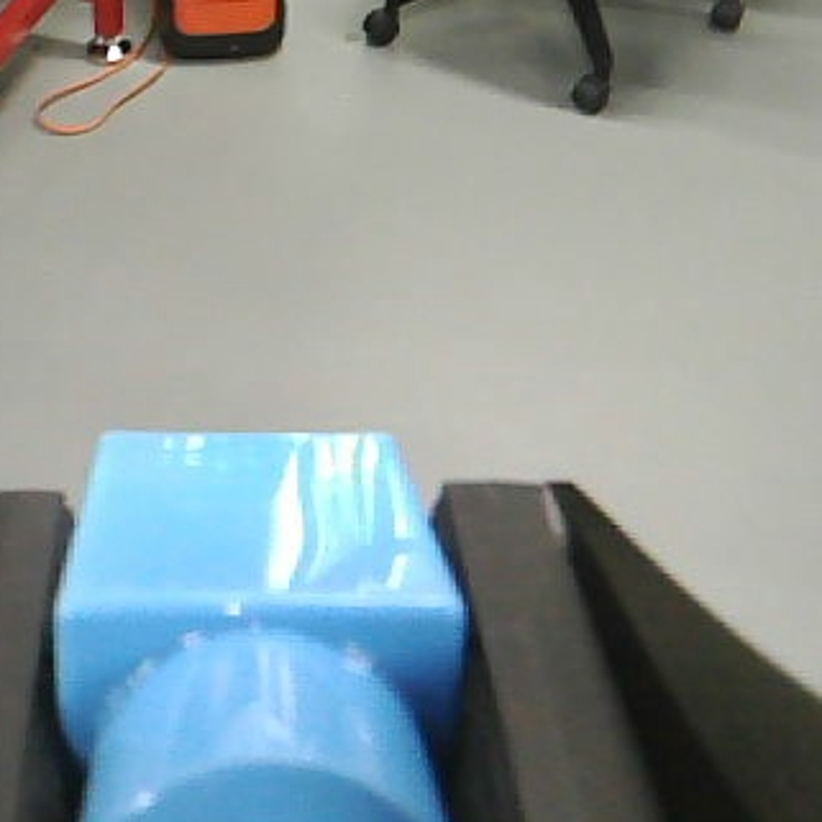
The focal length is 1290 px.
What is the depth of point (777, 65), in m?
2.17
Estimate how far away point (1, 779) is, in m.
0.08
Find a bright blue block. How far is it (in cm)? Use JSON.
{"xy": [211, 533], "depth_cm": 10.2}
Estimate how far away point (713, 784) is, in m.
0.07
